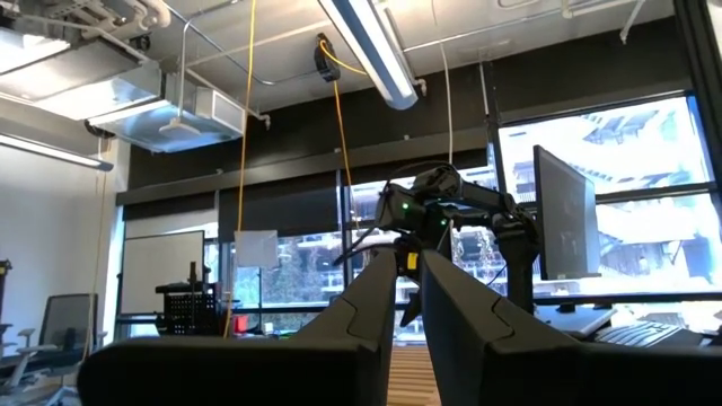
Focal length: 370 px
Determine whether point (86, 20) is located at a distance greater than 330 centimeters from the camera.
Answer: No
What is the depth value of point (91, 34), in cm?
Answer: 246.3 centimeters
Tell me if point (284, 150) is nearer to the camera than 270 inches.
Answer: Yes
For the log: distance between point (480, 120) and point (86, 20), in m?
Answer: 3.051 meters
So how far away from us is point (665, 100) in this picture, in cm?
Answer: 303.7 centimeters
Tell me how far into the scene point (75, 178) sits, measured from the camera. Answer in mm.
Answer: 3870 millimeters
